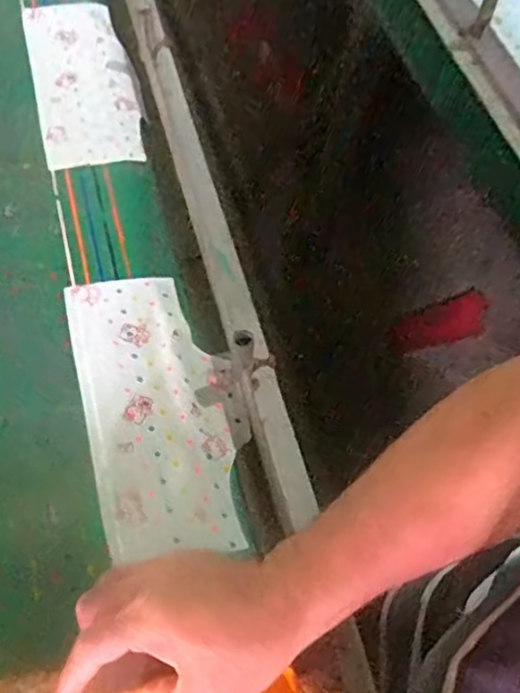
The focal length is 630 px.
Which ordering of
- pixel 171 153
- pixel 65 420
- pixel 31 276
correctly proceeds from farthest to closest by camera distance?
pixel 171 153, pixel 31 276, pixel 65 420

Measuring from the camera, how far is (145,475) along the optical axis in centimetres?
56.5

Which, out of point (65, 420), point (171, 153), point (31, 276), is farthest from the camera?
point (171, 153)

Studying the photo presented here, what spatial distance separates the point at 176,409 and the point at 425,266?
58.1cm

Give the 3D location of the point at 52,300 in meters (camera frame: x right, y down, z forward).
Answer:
(-0.226, -0.047, 0.679)

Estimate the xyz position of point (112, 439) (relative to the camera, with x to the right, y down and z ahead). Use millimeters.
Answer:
(-142, 89, 584)

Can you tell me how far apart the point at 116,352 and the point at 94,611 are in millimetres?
343

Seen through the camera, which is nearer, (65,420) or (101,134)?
(65,420)

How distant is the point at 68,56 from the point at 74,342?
475mm

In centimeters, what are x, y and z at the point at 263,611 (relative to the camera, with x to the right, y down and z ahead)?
(0.3, 14.9, 33.5)

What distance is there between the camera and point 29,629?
0.461 metres

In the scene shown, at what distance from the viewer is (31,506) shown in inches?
20.95

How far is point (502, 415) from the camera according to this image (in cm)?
37.4

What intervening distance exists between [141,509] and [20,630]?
0.148 m

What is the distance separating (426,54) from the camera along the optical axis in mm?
1304

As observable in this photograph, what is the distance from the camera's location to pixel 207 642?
318mm

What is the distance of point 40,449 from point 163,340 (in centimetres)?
17.1

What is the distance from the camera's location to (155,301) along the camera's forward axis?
0.693 metres

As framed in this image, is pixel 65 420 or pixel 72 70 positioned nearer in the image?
pixel 65 420

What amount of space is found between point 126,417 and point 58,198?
320mm

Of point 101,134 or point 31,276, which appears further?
point 101,134

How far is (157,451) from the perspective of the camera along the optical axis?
58.2 cm

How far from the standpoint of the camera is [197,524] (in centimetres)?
54.5
